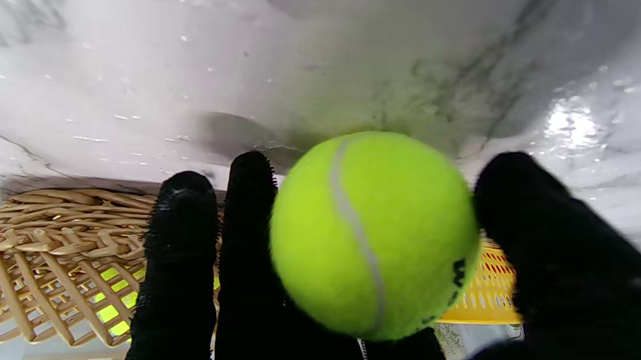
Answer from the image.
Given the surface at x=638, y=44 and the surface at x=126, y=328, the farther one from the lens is the surface at x=126, y=328.
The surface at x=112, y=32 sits 2.7 inches from the camera.
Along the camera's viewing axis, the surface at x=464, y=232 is 3.1 inches out.
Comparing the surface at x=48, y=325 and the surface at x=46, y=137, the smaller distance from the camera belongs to the surface at x=46, y=137.
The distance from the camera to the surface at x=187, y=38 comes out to 2.8 inches.
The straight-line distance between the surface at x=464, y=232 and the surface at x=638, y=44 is 2.2 inches.
